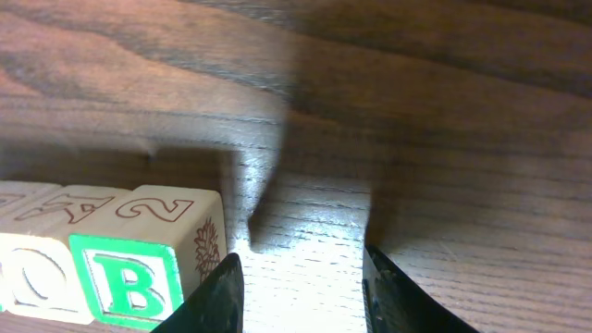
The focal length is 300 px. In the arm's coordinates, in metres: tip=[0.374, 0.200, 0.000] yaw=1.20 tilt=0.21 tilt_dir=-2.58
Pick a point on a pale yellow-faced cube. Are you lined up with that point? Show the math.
Pale yellow-faced cube: pixel (40, 277)
Spot straight below the gripper: (296, 259)
Gap right in the picture ≈ -0.066 m
Gap up in the picture ≈ 0.008 m, ignoring height (the point only appears below the landing spot because of the viewpoint)
Picture right, in the arm's axes = (cos(yaw), sin(yaw)) = (cos(1.20), sin(1.20)) = (0.362, 0.932)
Picture up, in the arm's axes = (-sin(yaw), cos(yaw)) = (-0.932, 0.362)
Move = gap right · picture right + gap up · picture up = -0.066 · (0.362, 0.932) + 0.008 · (-0.932, 0.362) = (-0.031, -0.059) m
Goal = tip + move = (0.374, 0.200) + (-0.031, -0.059) = (0.343, 0.141) m
Length of the move = √((-0.031)² + (-0.059)²) = 0.067 m
Lined up (within 0.02 m)? 0.067 ≥ 0.02, so no
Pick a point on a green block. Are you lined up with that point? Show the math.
Green block: pixel (128, 271)
Spot straight below the gripper: (296, 259)
Gap right in the picture ≈ -0.038 m
Gap up in the picture ≈ 0.013 m, ignoring height (the point only appears below the landing spot because of the viewpoint)
Picture right, in the arm's axes = (cos(yaw), sin(yaw)) = (cos(1.20), sin(1.20)) = (0.362, 0.932)
Picture up, in the arm's axes = (-sin(yaw), cos(yaw)) = (-0.932, 0.362)
Move = gap right · picture right + gap up · picture up = -0.038 · (0.362, 0.932) + 0.013 · (-0.932, 0.362) = (-0.026, -0.031) m
Goal = tip + move = (0.374, 0.200) + (-0.026, -0.031) = (0.348, 0.169) m
Length of the move = √((-0.026)² + (-0.031)²) = 0.040 m
Lined up (within 0.02 m)? 0.040 ≥ 0.02, so no
